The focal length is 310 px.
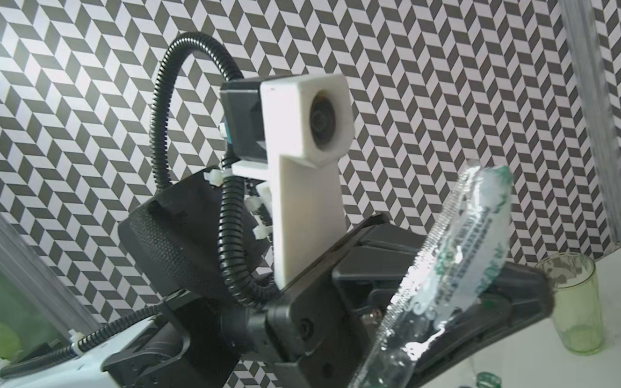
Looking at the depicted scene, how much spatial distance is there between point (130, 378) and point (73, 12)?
0.50 m

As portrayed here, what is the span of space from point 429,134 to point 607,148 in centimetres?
33.6

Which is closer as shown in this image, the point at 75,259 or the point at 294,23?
the point at 294,23

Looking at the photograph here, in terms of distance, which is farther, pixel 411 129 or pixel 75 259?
pixel 75 259

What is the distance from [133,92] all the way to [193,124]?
0.09 meters

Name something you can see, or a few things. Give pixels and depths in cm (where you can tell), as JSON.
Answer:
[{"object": "sleeve", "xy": [447, 275]}, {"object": "green cup", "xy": [575, 304], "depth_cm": 38.8}]

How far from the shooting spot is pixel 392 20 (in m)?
0.51

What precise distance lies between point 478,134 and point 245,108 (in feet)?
1.70

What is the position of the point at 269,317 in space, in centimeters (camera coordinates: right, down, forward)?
(-1.5, 4.6, 12.5)

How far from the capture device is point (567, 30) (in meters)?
0.50

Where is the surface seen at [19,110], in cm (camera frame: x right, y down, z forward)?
(-41.2, -10.8, 54.1)

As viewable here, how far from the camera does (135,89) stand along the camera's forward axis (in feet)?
1.76

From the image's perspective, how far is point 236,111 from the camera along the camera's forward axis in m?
0.15

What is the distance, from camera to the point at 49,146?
0.55m

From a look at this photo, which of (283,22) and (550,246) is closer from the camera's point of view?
(283,22)

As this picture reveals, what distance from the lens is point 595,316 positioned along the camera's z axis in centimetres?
38.7

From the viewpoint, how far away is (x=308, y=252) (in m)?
0.15

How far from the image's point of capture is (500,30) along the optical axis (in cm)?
50.6
